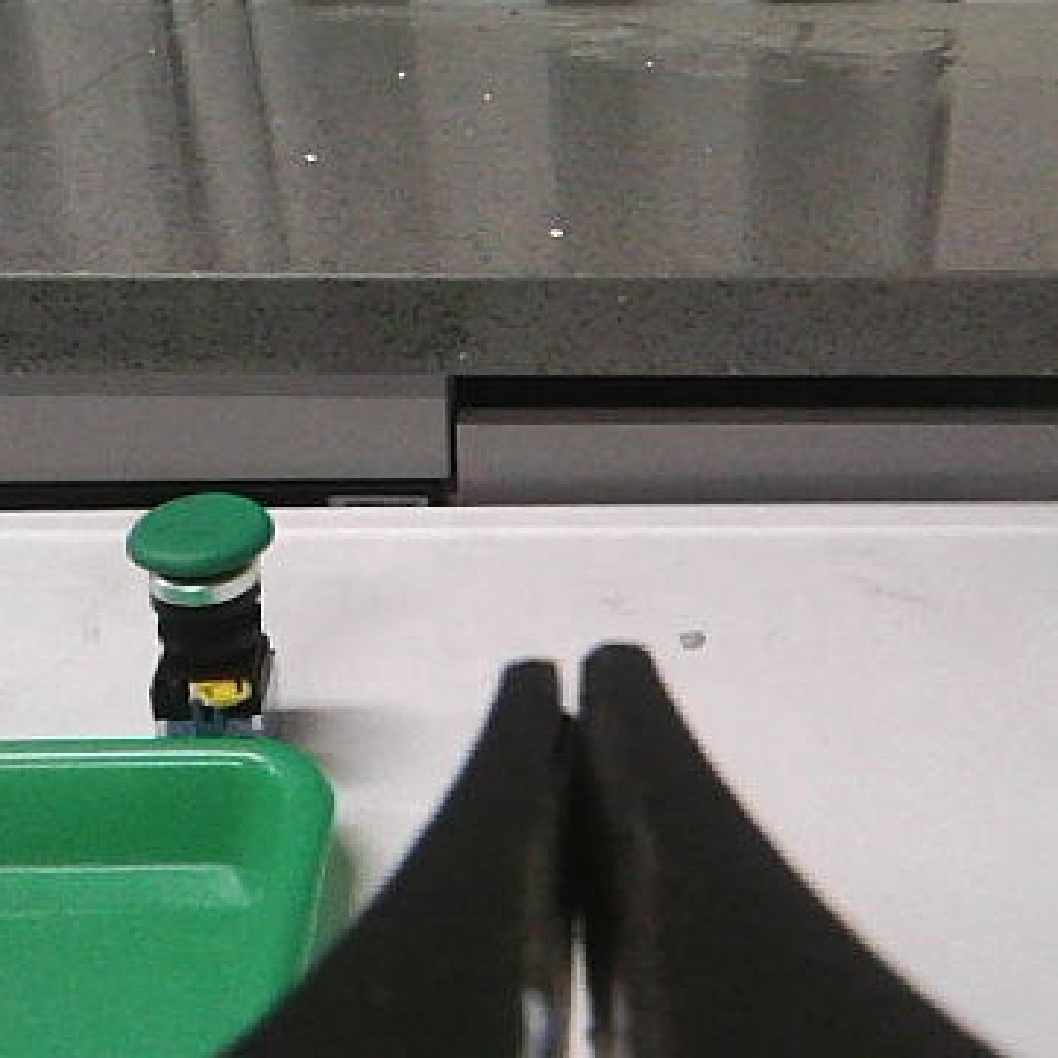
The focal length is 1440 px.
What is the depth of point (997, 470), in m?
0.573
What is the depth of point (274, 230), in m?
0.574
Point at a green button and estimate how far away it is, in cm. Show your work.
Position in the image: (203, 534)
Opposite edges: (131, 554), (271, 519)
Apparent size = √((271 - 131)² + (554 - 519)²) = 144 px
Actual size ≈ 3.8 cm
Depth = focal length · actual size / apparent size = 1440 · 3.8 / 144 = 38.0 cm
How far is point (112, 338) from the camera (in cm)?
53.0
